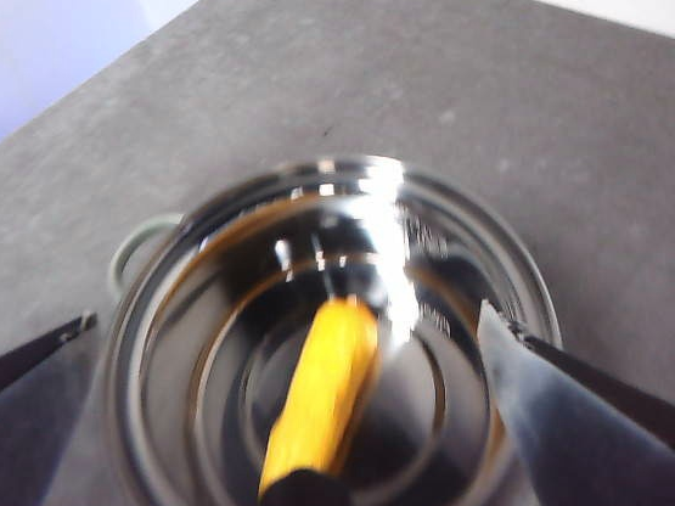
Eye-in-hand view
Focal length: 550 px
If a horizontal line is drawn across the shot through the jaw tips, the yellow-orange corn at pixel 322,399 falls below it.
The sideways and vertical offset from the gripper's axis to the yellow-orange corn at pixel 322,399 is 1.6 centimeters right and 13.5 centimeters down.
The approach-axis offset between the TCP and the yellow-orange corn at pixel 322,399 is 14.0 centimeters.
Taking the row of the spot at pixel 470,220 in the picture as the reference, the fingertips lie below it.
